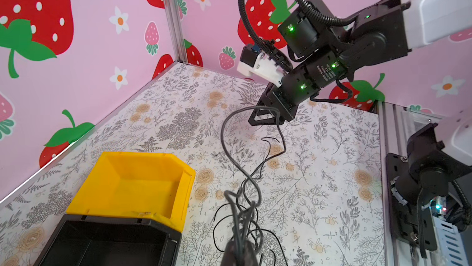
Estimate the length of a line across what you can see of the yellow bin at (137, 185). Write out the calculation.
Actual span ≈ 18.4 cm
Edge pixels: (87, 178), (189, 195)
Span in pixels = √((189 - 87)² + (195 - 178)²) = 103 px
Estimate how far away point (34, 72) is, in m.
0.442
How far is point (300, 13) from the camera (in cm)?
30.0
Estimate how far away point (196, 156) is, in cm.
50.8
